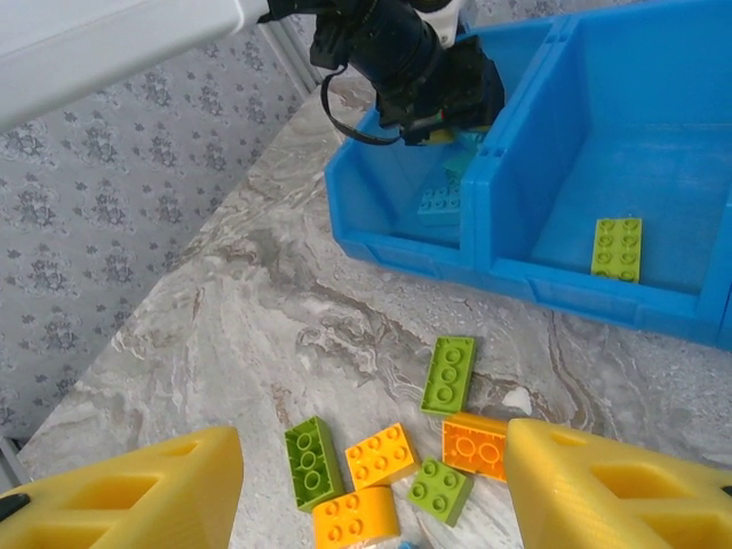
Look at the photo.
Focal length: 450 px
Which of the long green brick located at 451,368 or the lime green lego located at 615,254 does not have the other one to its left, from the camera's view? the long green brick
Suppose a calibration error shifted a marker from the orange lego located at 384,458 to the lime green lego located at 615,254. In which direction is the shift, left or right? right
